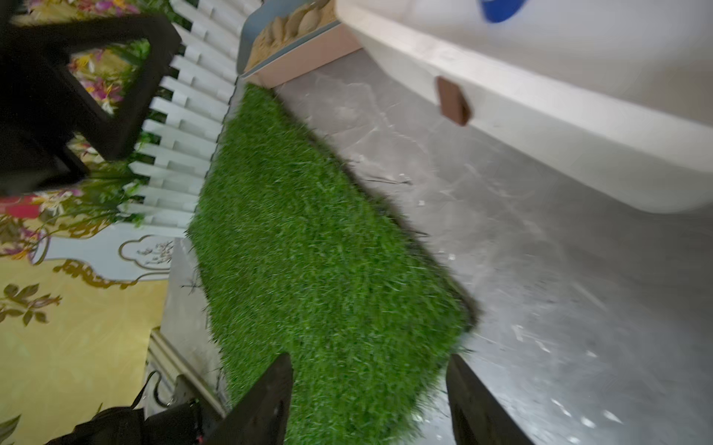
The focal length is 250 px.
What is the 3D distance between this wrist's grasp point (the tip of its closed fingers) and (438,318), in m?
0.124

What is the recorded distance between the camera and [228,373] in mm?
351

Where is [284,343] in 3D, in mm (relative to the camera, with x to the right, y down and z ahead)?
(-92, 131, 293)

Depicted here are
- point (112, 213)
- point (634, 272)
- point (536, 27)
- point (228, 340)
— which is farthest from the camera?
point (112, 213)

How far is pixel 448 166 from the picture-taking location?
8.61 inches

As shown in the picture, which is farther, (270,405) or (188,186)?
(188,186)

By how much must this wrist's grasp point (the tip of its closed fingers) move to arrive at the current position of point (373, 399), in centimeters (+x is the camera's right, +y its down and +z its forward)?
(0.8, 9.5, 12.6)

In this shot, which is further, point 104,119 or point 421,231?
point 421,231

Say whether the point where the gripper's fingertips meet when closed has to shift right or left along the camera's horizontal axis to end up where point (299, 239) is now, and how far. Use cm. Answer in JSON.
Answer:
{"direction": "left", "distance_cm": 7.8}

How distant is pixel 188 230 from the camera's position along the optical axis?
51.1 cm

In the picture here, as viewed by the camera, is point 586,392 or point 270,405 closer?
point 270,405

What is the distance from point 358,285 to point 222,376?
0.898 feet

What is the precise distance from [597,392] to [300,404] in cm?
25.1

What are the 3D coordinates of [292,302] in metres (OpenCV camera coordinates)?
(-0.083, 0.086, 0.293)

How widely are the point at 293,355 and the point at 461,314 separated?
19.3 centimetres

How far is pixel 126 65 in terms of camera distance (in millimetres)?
416

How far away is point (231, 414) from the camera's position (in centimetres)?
6.6

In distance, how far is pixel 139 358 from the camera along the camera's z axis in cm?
58.0

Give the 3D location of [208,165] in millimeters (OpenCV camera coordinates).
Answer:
(-323, -112, 518)

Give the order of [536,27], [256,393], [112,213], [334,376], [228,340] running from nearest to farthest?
[256,393]
[536,27]
[334,376]
[228,340]
[112,213]

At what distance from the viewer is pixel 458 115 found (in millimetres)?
182

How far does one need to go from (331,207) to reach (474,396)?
23.0 cm

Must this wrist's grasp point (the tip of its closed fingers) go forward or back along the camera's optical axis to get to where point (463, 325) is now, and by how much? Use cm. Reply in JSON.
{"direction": "forward", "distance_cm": 9.7}

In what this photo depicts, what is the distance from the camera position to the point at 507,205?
0.189 m

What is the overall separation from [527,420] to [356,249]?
0.175m

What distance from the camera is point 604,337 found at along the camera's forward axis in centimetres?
15.0

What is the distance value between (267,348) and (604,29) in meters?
0.411
